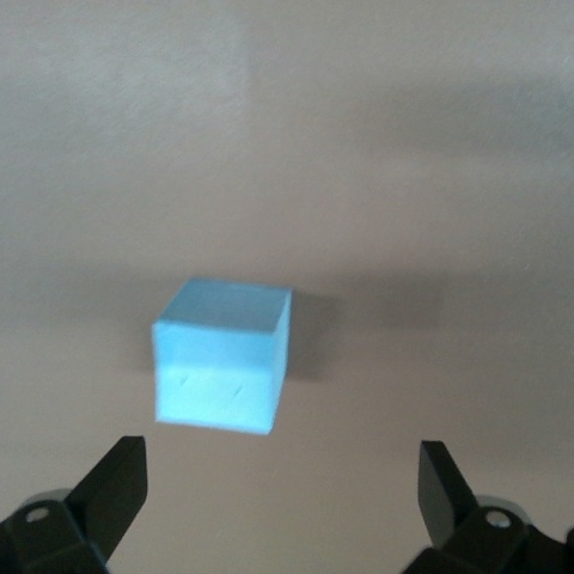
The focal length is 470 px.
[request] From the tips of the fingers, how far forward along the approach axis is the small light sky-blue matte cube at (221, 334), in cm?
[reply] The gripper's remaining advance to be level with the small light sky-blue matte cube at (221, 334) is 5.8 centimetres.
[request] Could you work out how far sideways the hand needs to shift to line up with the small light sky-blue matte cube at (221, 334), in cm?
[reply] Compared with the fingertips, the small light sky-blue matte cube at (221, 334) sits off to the side by 3.2 centimetres to the left.
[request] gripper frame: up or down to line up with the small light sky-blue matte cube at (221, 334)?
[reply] In gripper coordinates, pointing straight at the small light sky-blue matte cube at (221, 334) requires the gripper to move up.
